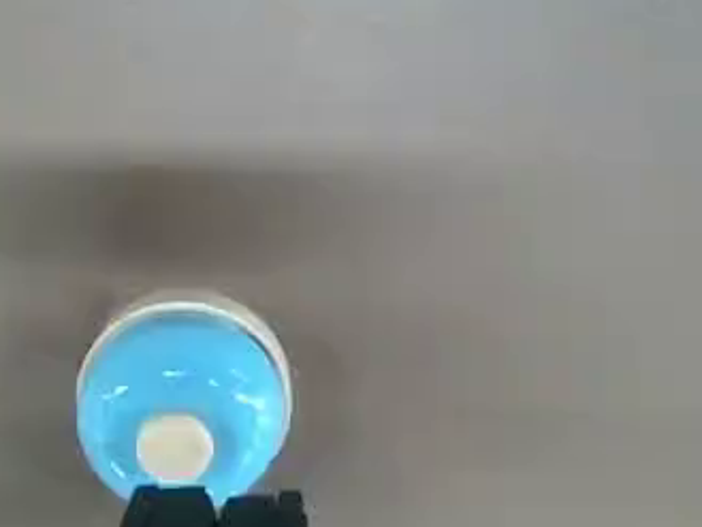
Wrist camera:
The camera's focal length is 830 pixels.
Query: What's the 3D distance the light-blue dome at (182, 400) to pixel (506, 129)? Use millimeters.
Result: ~118 millimeters
Query: depth of the light-blue dome at (182, 400)
Use millimeters.
Result: ~213 millimeters
Query: dist pixel (427, 449) to pixel (421, 33)? Use millimeters.
Result: ~125 millimeters
Query: Need depth of pixel (421, 33) from the camera. Use millimeters.
Result: ~232 millimeters
Query: what is distance of pixel (114, 201) to the camera
Use millimeters.
Result: ~231 millimeters
Query: Distance between pixel (60, 489) and pixel (114, 201) please
Use millimeters.
Result: ~92 millimeters
Query: Looking at this photo, what's the depth of pixel (395, 180)? Use millimeters.
Result: ~240 millimeters
Query: Are the camera and pixel (427, 449) separated by more than 100 millimeters?
Result: yes
